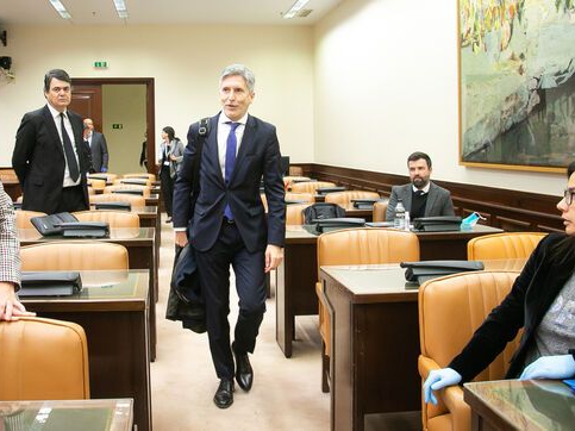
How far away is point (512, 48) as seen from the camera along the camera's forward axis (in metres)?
5.24

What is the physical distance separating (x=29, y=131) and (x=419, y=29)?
4.54 m

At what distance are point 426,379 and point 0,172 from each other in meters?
11.2

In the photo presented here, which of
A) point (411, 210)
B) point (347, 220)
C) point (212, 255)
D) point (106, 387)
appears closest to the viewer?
point (106, 387)

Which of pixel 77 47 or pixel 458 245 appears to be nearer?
pixel 458 245

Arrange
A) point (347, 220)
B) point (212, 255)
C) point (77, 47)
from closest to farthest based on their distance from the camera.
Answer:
point (212, 255), point (347, 220), point (77, 47)

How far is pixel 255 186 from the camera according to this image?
3.06 m

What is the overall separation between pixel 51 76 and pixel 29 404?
306 cm

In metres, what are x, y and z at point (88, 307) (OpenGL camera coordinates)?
(-0.63, -0.29, -2.06)

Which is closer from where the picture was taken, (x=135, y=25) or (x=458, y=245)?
(x=458, y=245)

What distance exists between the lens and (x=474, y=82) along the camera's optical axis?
5879 mm

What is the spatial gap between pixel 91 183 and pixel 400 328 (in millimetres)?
6187

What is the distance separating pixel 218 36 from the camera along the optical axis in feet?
39.2

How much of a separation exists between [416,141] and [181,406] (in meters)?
4.91

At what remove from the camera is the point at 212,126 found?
10.0 ft

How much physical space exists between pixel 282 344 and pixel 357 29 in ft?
20.8

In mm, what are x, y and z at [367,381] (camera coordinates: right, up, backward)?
(277, -578, -2327)

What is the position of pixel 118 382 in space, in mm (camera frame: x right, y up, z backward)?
(-568, -562, -2205)

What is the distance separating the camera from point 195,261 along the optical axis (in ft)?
10.1

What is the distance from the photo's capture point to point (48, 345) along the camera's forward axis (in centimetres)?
152

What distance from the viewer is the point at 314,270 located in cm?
391

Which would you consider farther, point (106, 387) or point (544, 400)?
point (106, 387)

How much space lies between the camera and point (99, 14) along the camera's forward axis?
10792mm
